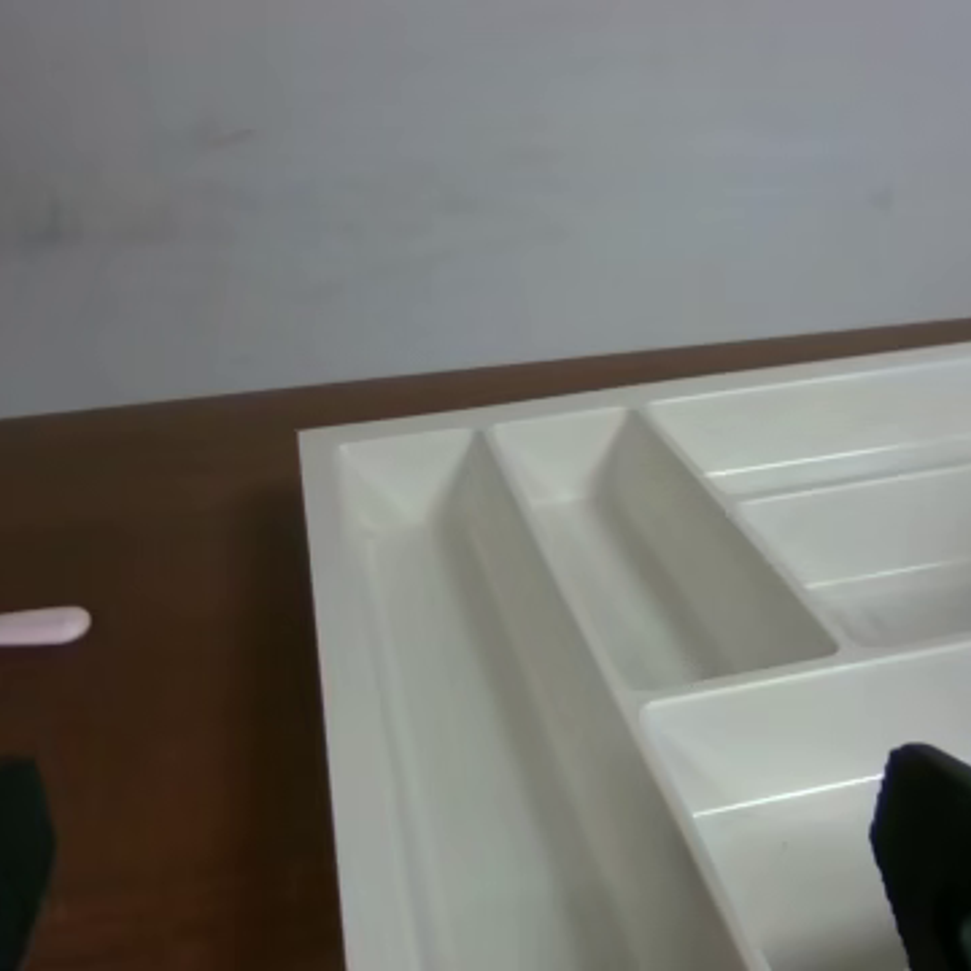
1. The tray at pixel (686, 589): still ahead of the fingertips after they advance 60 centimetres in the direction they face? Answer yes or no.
no
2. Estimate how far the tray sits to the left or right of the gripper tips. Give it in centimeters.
right 9.4 centimetres
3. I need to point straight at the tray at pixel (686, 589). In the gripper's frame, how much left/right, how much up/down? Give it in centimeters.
right 9.4 centimetres / down 13.6 centimetres
